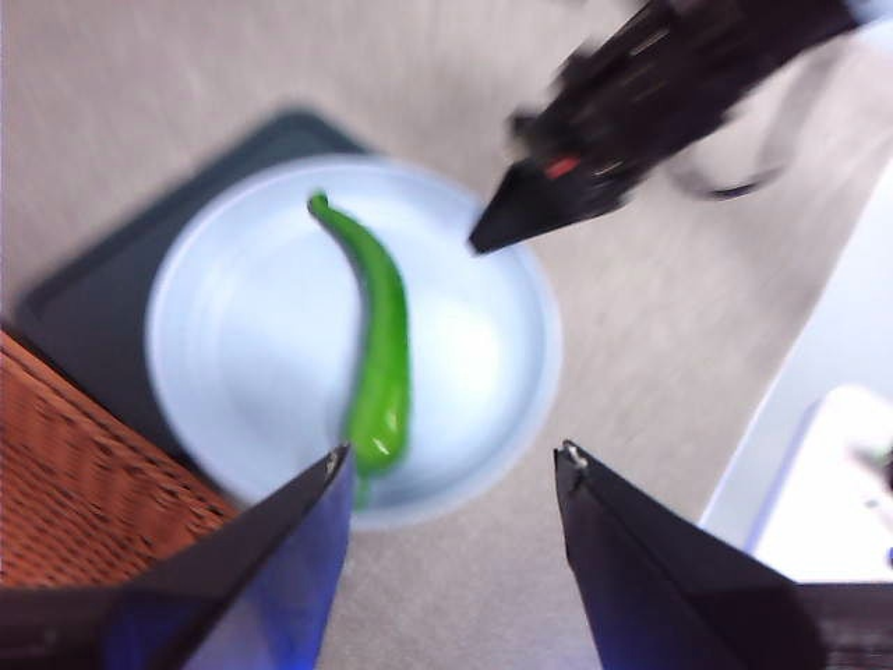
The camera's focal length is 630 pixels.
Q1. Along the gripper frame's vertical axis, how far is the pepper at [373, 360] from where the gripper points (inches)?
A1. 2.4 in down

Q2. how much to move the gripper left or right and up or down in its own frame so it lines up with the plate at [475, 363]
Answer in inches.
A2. 0.4 in to the right, 3.7 in down

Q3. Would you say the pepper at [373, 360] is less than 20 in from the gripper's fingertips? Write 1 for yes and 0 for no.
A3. 1

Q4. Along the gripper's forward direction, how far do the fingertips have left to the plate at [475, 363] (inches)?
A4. 11.1 in

